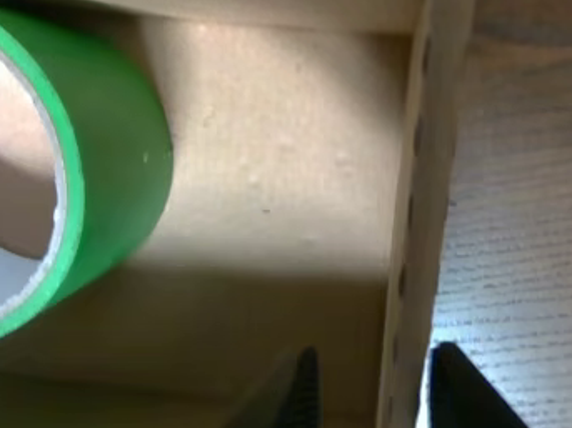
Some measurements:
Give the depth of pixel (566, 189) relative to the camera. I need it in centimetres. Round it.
The depth of pixel (566, 189) is 16 cm.
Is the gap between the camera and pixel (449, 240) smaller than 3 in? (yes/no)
No
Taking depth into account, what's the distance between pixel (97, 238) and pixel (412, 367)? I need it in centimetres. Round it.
Pixel (97, 238) and pixel (412, 367) are 9 cm apart.
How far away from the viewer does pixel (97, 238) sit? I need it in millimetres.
Pixel (97, 238) is at a depth of 143 mm.
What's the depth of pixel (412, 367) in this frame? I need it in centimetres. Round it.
The estimated depth of pixel (412, 367) from the camera is 9 cm.
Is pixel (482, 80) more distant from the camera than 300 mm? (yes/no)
No
